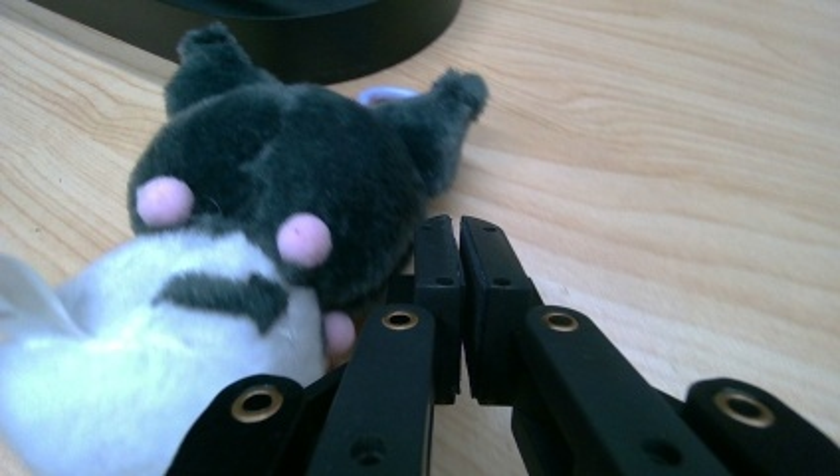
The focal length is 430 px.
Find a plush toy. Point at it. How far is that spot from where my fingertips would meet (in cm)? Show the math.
Where the fingertips would meet: at (452, 271), depth ≈ 11.2 cm
Plush toy: at (288, 177), depth ≈ 8.9 cm
Ahead = object depth − fingertip depth = 8.9 − 11.2 = -2.3 cm
Right of the fingertips ≈ -3.6 cm
Down from the fingertips ≈ -2.1 cm
Distance = √(ahead² + right² + down²) = √((-2.3)² + (-3.6)² + (-2.1)²) = 4.8 cm
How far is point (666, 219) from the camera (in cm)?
13.8
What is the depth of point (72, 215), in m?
0.142
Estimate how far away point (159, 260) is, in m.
0.074
